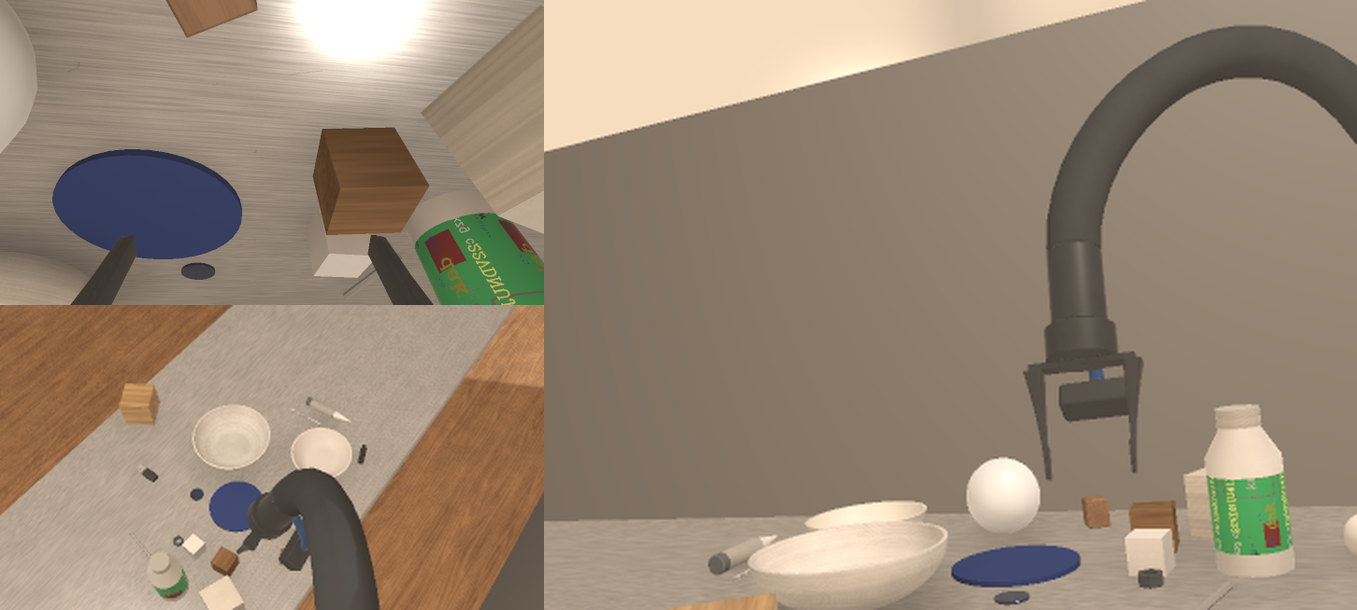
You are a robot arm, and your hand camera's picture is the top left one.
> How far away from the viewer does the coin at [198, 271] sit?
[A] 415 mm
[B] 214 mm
B
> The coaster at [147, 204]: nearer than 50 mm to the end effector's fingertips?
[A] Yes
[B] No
B
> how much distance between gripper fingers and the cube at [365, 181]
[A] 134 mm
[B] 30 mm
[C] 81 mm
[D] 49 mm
D
